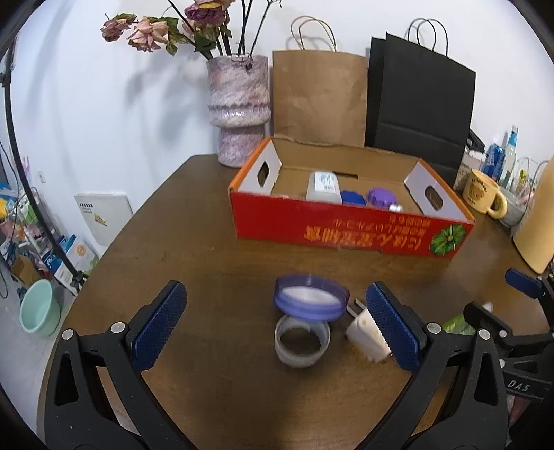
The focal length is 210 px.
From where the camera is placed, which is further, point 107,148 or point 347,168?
point 107,148

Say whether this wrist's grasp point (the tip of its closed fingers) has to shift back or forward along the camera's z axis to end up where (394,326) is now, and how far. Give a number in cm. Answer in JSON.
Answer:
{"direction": "back", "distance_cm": 6.0}

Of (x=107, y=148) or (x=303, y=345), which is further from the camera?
(x=107, y=148)

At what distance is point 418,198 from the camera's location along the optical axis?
13.40 inches

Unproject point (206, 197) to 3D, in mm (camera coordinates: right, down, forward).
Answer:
(-116, -38, 349)

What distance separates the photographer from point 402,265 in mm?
231

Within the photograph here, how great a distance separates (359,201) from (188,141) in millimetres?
460

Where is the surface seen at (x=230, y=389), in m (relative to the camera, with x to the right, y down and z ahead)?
(-0.036, 0.135, 0.127)

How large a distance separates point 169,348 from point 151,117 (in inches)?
22.83

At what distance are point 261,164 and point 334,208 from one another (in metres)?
0.16

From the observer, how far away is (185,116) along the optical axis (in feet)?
1.57

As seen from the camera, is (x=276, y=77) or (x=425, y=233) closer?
(x=425, y=233)

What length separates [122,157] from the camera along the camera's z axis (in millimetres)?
559

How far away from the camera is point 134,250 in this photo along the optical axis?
24.4 cm

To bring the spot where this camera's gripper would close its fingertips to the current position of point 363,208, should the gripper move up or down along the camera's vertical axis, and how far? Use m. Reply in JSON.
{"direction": "up", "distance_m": 0.046}

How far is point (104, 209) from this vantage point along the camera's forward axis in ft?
2.31

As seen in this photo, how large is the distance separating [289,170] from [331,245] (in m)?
0.22

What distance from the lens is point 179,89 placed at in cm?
43.3

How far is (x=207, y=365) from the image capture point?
14.2cm

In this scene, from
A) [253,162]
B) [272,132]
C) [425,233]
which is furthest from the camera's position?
[272,132]

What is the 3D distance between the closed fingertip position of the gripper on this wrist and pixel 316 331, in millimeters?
82

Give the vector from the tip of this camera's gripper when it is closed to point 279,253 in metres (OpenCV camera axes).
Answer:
(0.006, 0.005, 0.120)

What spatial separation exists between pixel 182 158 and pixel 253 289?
48.8 centimetres

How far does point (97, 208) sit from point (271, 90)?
0.87 metres

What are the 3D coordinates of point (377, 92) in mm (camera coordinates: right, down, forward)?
(201, -249, 328)

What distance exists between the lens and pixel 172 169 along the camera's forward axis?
0.58 m

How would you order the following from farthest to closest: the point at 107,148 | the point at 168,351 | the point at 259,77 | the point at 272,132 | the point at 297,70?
the point at 107,148 > the point at 272,132 > the point at 297,70 > the point at 259,77 > the point at 168,351
